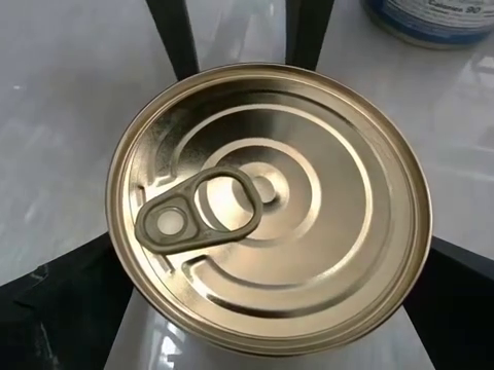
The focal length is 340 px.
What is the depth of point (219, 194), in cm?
8.7
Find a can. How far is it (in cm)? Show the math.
Pixel: (262, 160)
Endpoints: (121, 139), (415, 280)
Size in the image = √((415 − 121)² + (280 − 139)²) = 326 px
Physical size ≈ 8.0 cm
Depth = focal length × physical size ÷ size in the image = 340 × 8.0 ÷ 326 = 8.3 cm
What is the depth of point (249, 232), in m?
0.084
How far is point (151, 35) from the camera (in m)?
0.193
